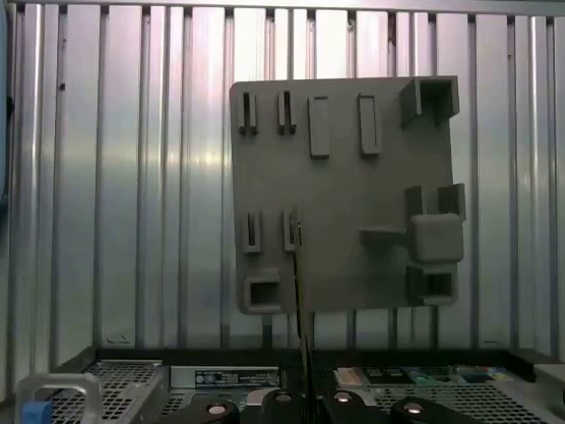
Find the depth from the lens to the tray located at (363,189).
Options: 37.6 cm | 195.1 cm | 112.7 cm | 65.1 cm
37.6 cm

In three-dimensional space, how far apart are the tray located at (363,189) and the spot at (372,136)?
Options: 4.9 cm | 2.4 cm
4.9 cm

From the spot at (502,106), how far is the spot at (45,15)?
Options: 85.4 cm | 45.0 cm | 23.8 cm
45.0 cm

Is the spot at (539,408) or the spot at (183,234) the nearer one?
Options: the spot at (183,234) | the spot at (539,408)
the spot at (539,408)

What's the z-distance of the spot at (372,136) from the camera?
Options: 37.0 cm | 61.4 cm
37.0 cm

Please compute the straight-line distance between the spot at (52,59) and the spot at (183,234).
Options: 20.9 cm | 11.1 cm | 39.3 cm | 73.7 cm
20.9 cm

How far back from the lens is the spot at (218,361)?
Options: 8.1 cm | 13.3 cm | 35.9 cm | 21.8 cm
35.9 cm

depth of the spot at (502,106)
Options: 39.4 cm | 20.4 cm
39.4 cm

